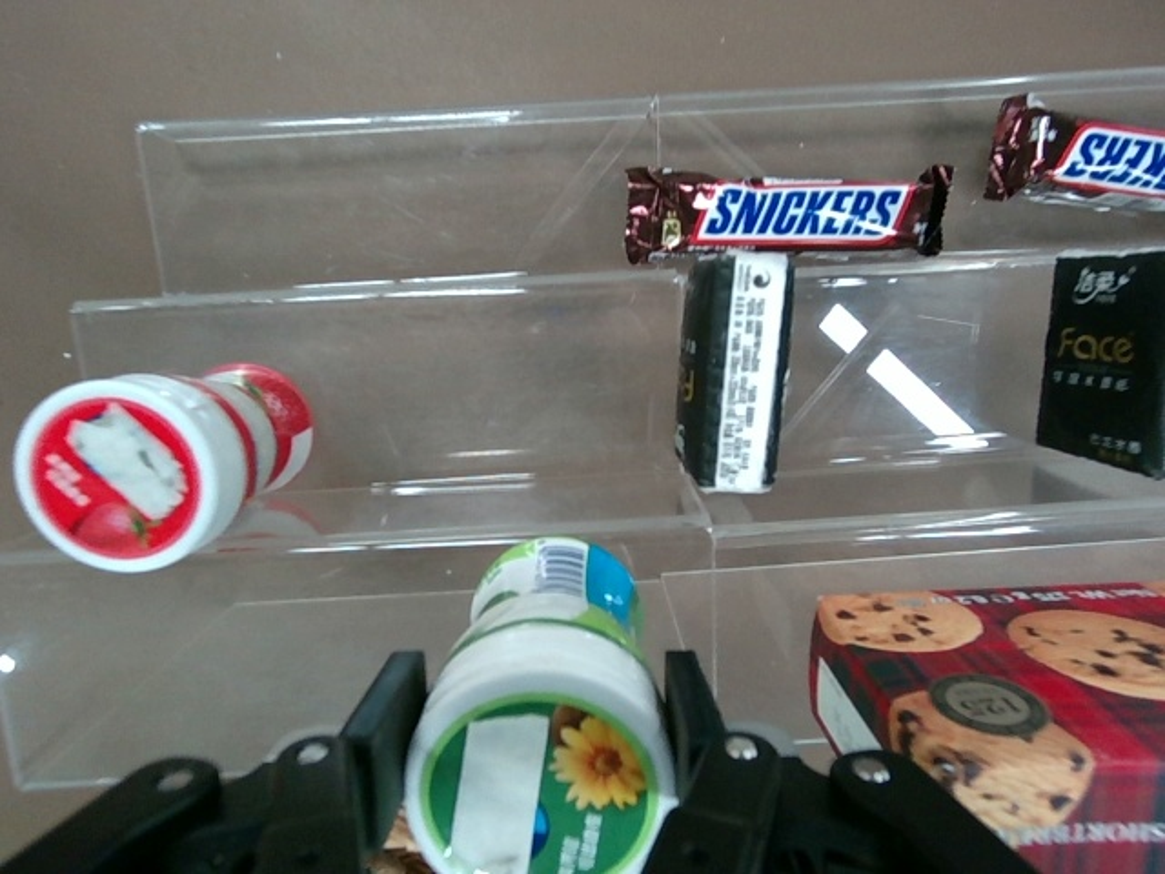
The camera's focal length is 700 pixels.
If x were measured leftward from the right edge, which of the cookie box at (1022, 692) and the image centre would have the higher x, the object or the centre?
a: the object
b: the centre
b
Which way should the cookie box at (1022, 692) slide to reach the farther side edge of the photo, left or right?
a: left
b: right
a
